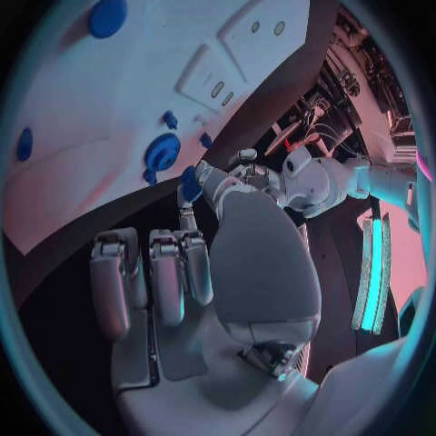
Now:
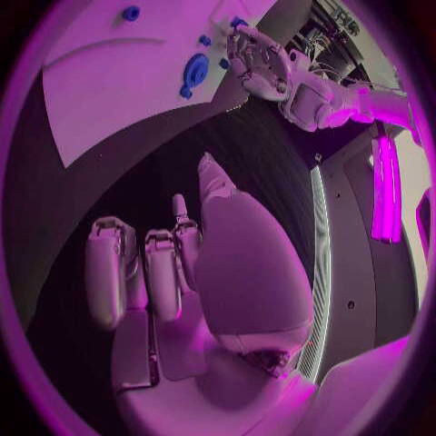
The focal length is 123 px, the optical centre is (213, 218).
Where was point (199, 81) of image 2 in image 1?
[165, 167]
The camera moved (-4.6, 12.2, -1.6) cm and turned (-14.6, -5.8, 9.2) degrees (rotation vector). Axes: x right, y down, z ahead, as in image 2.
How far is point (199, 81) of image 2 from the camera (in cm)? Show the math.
Same point in image 1: (165, 167)
Lens distortion: too large to triangulate
Depth: about 19.0 cm
